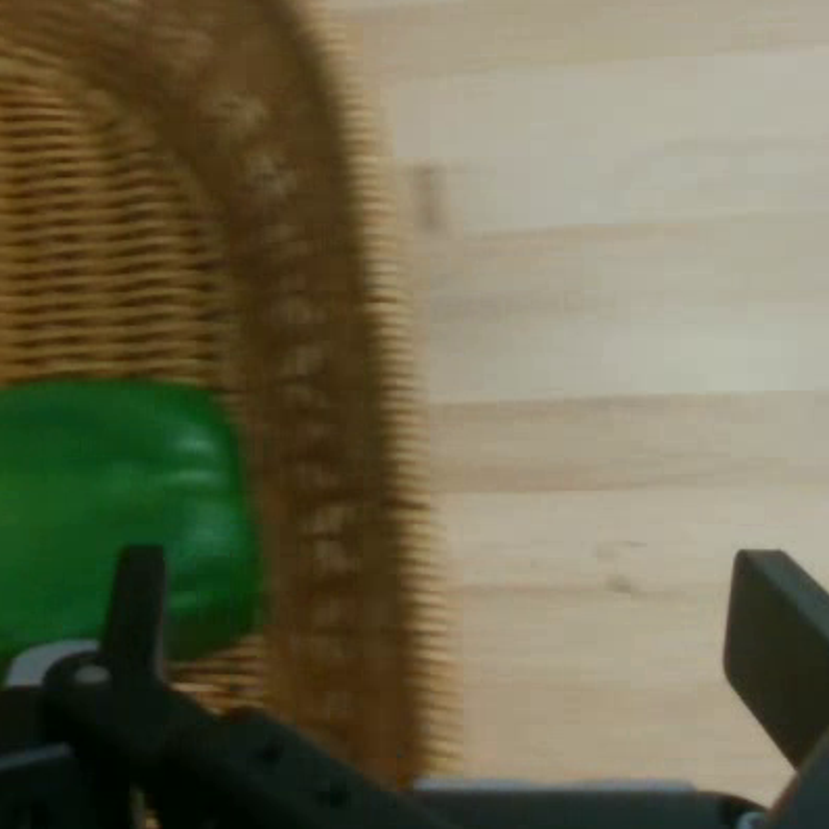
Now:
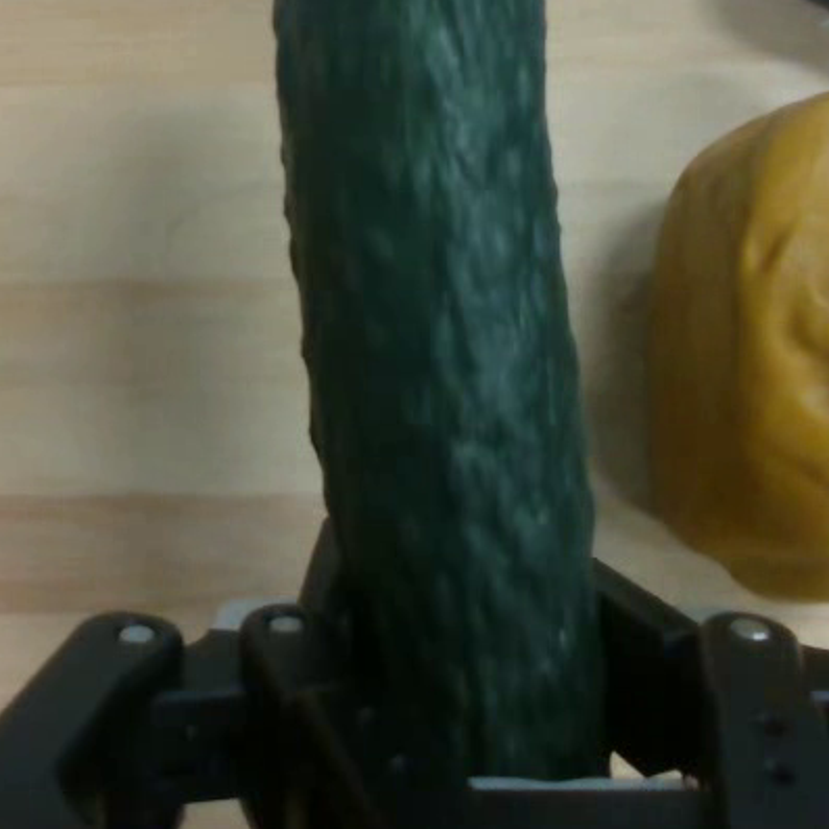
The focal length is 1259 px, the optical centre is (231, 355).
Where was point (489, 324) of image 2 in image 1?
out of view
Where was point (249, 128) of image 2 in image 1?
[679, 95]
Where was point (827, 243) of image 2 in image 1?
out of view
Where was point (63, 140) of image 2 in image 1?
[519, 115]
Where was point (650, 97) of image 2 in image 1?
out of view
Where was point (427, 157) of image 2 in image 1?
out of view
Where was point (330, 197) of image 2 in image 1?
out of view
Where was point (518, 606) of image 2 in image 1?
out of view
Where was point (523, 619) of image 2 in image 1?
out of view
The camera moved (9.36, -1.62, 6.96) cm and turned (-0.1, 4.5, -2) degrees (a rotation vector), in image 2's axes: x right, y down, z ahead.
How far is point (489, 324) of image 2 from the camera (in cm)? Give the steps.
Match in image 1: out of view, so can't triangulate
Estimated depth ~ 13.2 cm
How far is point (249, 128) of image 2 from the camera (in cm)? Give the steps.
Match in image 1: (679, 95)
Lens distortion: small
Corrected for the turn = (679, 95) rotated by (0.1, -4.5, 2) degrees = (579, 113)
Shift in x = 579 - 249 = 330 px
Pixels from centre = 579 - 231 = 348 px
Depth = (focal length * move right - pixels from centre * move ahead) / shift = (1259 * 9.36 - 348 * 6.96) / 330 = (11784.24 - 2422.08) / 330 = 9362.16 / 330 = 28.4 cm
